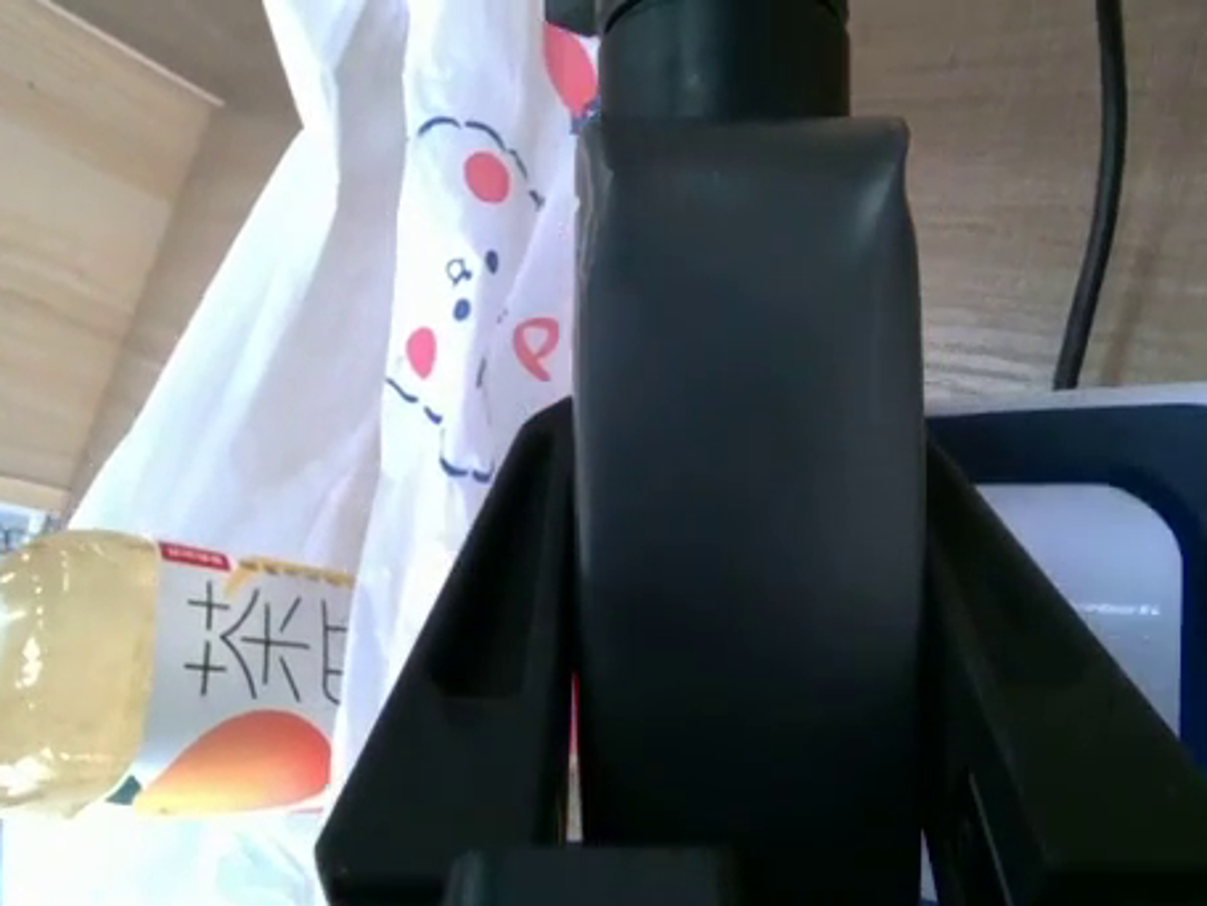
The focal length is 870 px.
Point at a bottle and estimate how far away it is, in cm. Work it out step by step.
Position in the image: (117, 674)
Opposite edges: (74, 533), (74, 814)
Size in pixels = 814 - 533 = 281 px
Actual size ~ 6.2 cm
Distance from the camera = focal length * actual size / size in pixels = 870 * 6.2 / 281 = 19.2 cm
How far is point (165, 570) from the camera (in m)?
0.201
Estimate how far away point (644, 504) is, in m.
0.084
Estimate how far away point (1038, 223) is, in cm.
21.7
